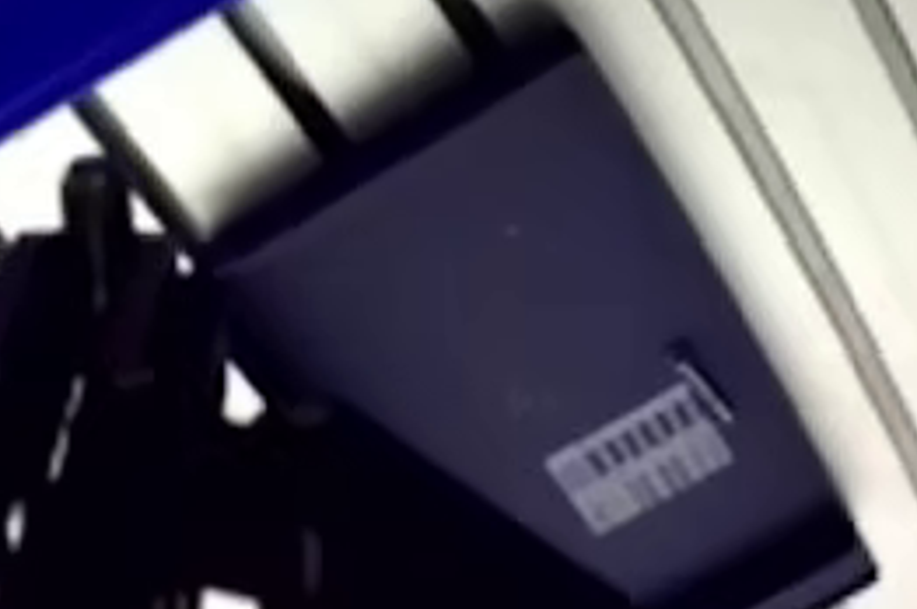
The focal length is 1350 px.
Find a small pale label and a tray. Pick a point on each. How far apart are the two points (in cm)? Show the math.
Small pale label: pixel (645, 446), depth: about 40.0 cm
Tray: pixel (575, 351), depth: about 38.8 cm
Difference in the image plane: about 4.1 cm
Depth difference = 40.0 - 38.8 = 1.2 cm
Distance = sqrt(difference in the image plane^2 + depth difference^2) = sqrt(4.1^2 + 1.2^2) = 4.3 cm
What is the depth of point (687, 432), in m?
0.398
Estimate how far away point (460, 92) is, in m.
0.360
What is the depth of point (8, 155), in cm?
37.3
